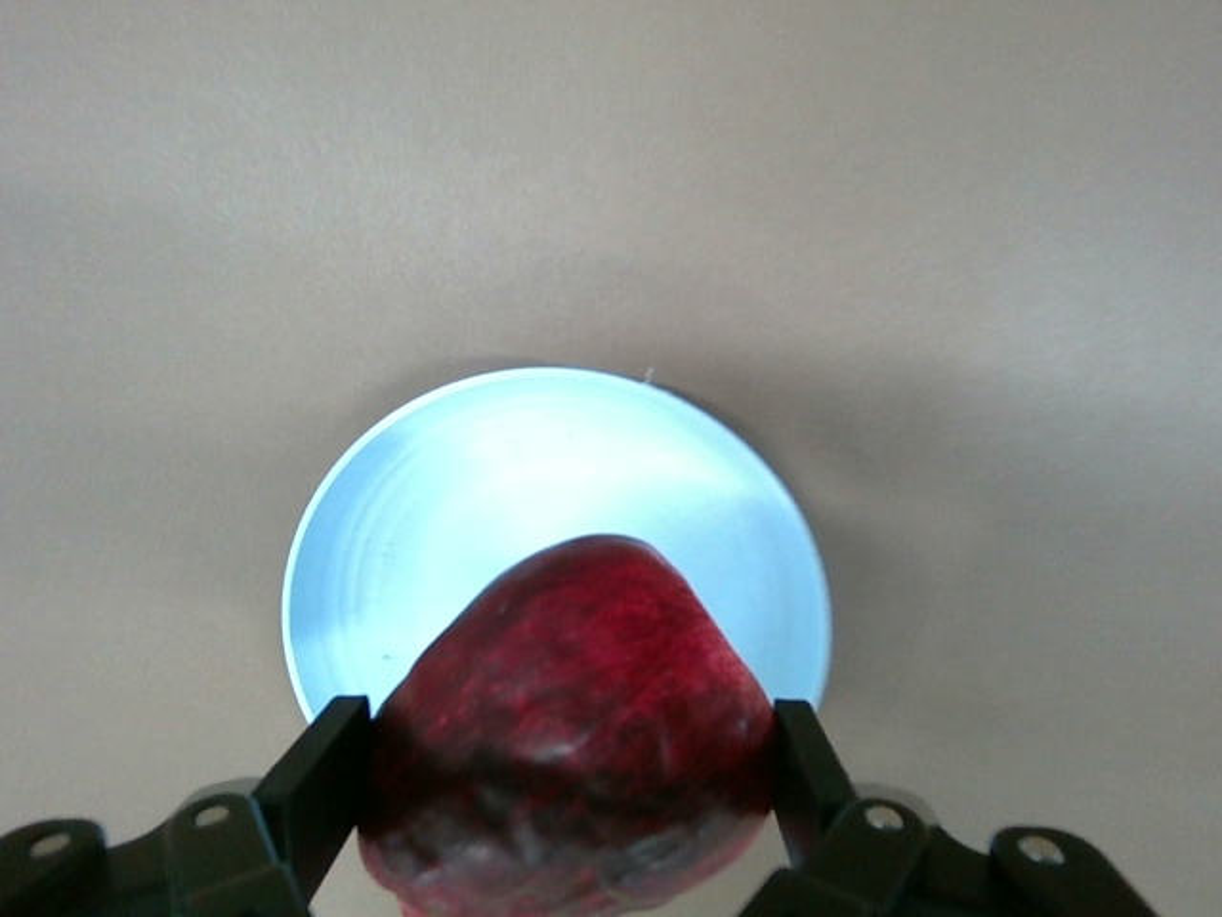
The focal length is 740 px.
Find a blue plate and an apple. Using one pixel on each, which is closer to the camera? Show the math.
Blue plate: pixel (554, 469), depth: about 27.7 cm
Apple: pixel (573, 717), depth: about 12.5 cm
Comparison: 12.5 < 27.7
Closer: apple
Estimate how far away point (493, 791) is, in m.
0.124
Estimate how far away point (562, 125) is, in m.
0.258
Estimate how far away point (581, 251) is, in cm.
26.7
